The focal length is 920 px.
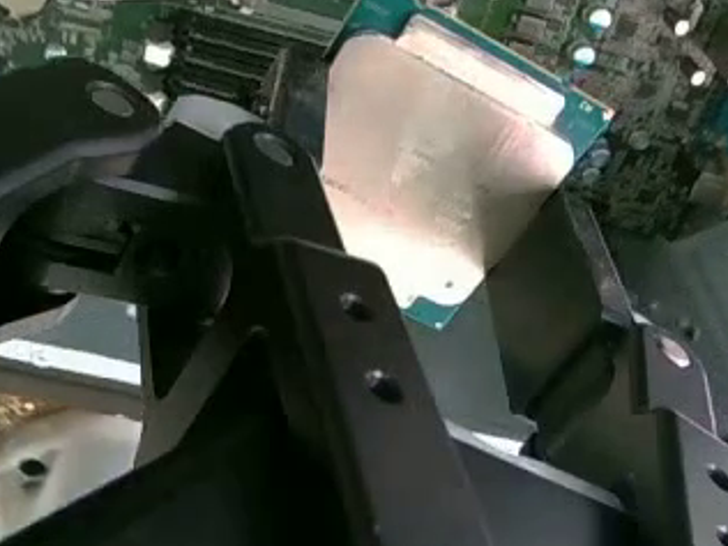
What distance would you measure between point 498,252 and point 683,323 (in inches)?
6.94

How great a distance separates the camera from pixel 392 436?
0.075m

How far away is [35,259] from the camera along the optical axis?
100mm

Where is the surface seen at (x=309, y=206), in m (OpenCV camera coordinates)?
(-0.006, -0.008, 0.104)

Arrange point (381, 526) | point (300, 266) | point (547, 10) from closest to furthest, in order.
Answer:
point (381, 526) < point (300, 266) < point (547, 10)

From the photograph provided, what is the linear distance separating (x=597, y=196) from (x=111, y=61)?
20.1 centimetres

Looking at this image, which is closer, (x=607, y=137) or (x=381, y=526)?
(x=381, y=526)

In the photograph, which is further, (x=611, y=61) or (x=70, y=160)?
(x=611, y=61)

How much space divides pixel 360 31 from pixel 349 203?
29 mm

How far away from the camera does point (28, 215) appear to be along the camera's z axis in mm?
98

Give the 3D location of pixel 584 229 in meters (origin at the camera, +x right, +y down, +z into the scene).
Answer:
(0.034, -0.007, 0.143)

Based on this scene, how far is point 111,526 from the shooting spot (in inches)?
2.58

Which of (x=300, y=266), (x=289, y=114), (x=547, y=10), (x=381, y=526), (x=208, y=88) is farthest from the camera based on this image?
(x=208, y=88)

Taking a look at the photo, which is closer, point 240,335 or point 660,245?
point 240,335

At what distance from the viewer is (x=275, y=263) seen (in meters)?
0.089

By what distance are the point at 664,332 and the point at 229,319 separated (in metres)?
0.062

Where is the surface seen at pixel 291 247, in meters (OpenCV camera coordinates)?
(-0.007, -0.003, 0.091)

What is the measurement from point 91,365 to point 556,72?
202 millimetres

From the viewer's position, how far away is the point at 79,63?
107mm

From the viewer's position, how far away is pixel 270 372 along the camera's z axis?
85 millimetres

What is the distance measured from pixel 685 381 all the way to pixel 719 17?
258 millimetres

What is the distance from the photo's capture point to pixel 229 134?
11.1cm

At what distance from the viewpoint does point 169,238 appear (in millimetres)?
106
